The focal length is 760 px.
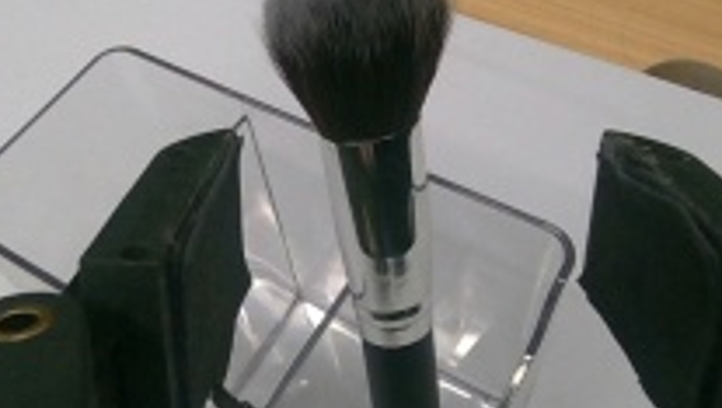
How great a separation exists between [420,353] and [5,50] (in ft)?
0.891

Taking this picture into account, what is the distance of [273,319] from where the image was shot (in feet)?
0.848

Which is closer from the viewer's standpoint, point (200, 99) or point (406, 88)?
point (406, 88)

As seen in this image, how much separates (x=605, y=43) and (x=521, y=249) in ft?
0.720

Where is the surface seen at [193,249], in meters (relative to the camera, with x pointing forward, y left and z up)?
(0.080, 0.018, -0.005)

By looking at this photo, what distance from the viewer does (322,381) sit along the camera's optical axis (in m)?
0.245

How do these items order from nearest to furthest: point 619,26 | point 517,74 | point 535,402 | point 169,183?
point 169,183
point 535,402
point 517,74
point 619,26

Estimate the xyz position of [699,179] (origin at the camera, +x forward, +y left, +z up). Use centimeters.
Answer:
(8.8, -3.9, 0.3)

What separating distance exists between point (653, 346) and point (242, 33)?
0.284m

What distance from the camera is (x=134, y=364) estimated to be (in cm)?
7.6

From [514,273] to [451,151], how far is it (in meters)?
0.126

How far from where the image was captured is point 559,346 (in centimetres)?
24.7

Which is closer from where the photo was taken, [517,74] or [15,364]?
[15,364]

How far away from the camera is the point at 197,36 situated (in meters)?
0.343

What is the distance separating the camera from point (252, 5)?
35.2 cm

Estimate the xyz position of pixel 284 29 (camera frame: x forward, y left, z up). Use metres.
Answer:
(0.130, 0.013, 0.030)

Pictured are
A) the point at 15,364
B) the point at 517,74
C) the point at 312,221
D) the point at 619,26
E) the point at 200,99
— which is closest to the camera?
the point at 15,364

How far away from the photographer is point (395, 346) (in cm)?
16.8

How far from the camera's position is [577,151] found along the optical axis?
0.956ft

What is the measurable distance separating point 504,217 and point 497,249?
1.5cm

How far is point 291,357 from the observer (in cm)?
25.0

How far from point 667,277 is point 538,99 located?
231mm
